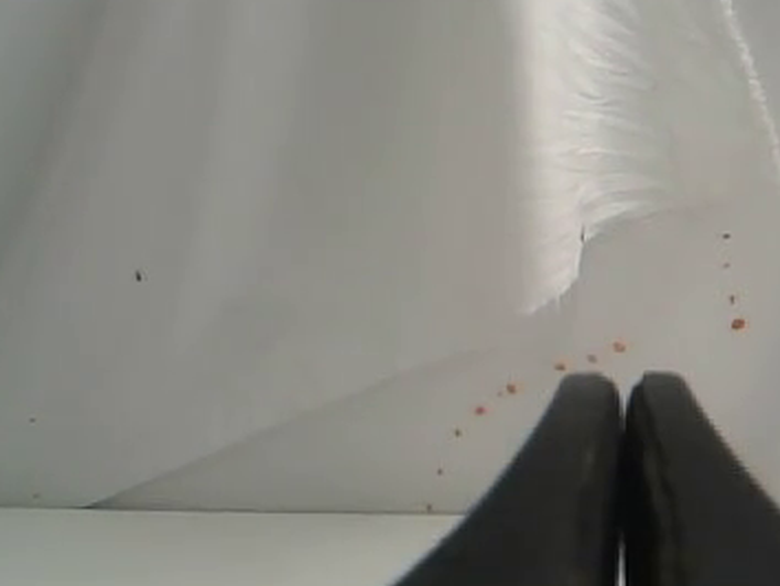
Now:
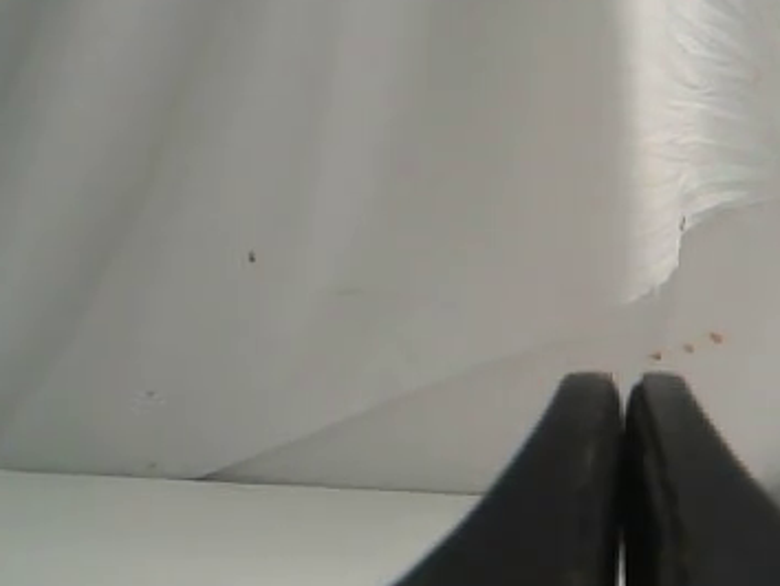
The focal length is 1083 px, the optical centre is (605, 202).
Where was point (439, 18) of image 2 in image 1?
[332, 29]
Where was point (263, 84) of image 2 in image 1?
[148, 97]
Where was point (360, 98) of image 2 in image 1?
[251, 110]
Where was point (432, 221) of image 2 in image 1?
[329, 235]
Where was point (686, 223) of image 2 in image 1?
[586, 233]
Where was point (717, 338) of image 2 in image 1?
[619, 347]
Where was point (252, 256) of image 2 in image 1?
[138, 275]
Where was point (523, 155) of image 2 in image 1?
[421, 167]
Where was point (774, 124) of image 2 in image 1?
[671, 134]
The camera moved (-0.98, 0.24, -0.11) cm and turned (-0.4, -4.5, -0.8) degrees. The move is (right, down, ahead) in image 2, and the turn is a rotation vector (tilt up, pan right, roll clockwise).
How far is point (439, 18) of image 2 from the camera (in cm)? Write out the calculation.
Match in image 1: (332, 29)
Lens distortion: small
Corrected for the turn = (332, 29) rotated by (0.4, 4.5, 0.8) degrees = (423, 21)
Parallax in x = 423 - 439 = -16 px
Pixels from centre = 423 - 605 = -182 px
Depth = (focal length · move right - pixels from centre · move ahead) / parallax = (1083 · (-0.98) - (-182) · (-0.11)) / (-16) = (-1061.34 - 20.02) / (-16) = -1081.36 / (-16) = 67.6 cm
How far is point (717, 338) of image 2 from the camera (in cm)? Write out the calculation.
Match in image 1: (619, 347)
Lens distortion: small
Corrected for the turn = (619, 347) rotated by (0.4, 4.5, 0.8) degrees = (702, 341)
Parallax in x = 702 - 717 = -15 px
Pixels from centre = 702 - 605 = 97 px
Depth = (focal length · move right - pixels from centre · move ahead) / parallax = (1083 · (-0.98) - 97 · (-0.11)) / (-15) = (-1061.34 - (-10.67)) / (-15) = -1050.67 / (-15) = 70.0 cm
